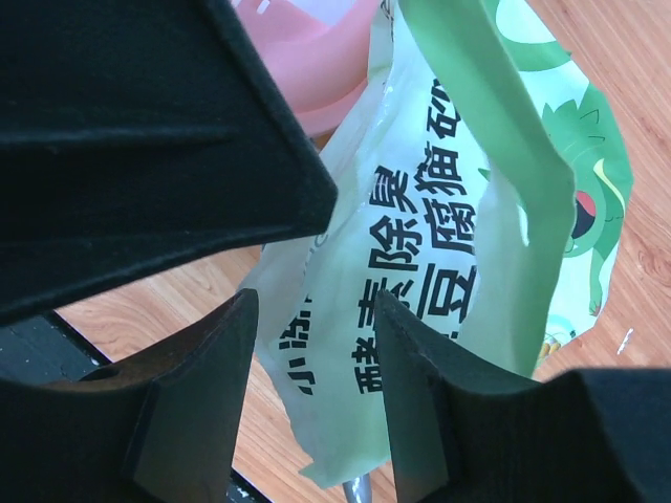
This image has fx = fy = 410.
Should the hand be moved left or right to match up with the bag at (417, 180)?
Looks like right.
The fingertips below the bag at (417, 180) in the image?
Yes.
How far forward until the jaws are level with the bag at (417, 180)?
The bag at (417, 180) is 2.3 inches ahead.
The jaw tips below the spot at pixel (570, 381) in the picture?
No.
